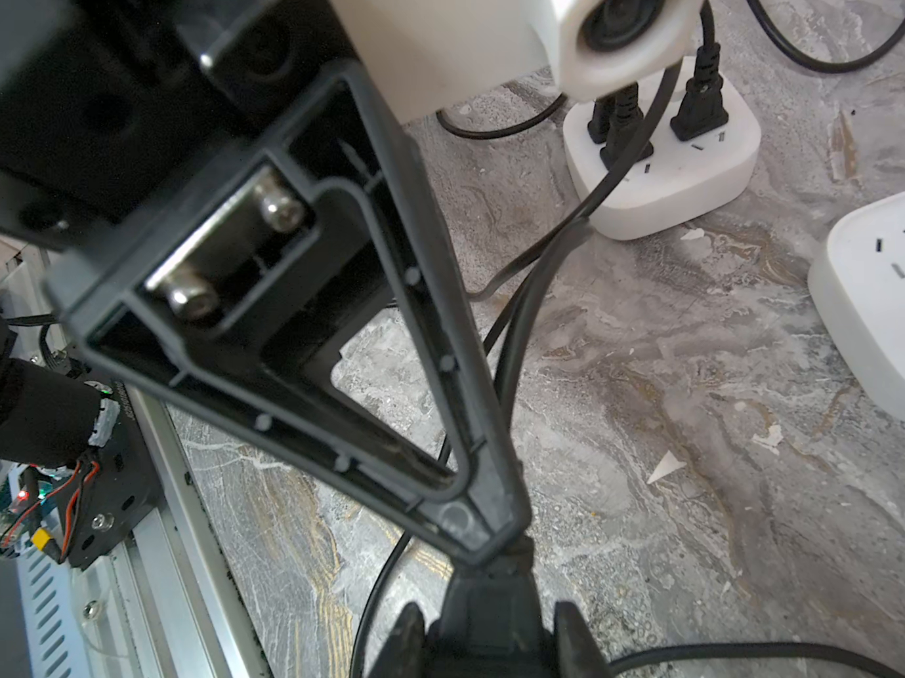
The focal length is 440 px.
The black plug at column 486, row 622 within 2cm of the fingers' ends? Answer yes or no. yes
